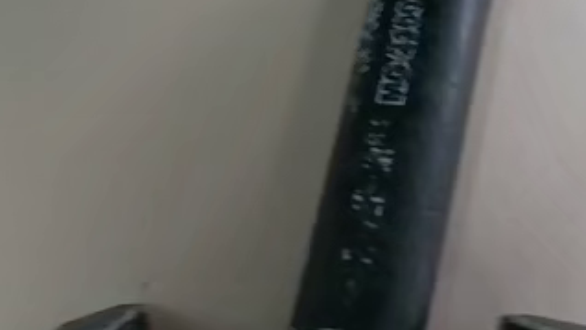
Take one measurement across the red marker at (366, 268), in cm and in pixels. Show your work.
True size ≈ 1.7 cm
Edge pixels: (307, 256), (436, 282)
Size in the image = √((436 − 307)² + (282 − 256)²) = 132 px
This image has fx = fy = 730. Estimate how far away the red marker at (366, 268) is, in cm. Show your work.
Depth = focal length × true size / size in the image = 730 × 1.7 / 132 = 9.4 cm
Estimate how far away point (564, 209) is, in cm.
10.8
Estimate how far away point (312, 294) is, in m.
0.10
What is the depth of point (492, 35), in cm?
11.4
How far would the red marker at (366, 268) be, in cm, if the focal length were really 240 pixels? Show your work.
Depth = focal length × true size / size in the image = 240 × 1.7 / 132 = 3.1 cm
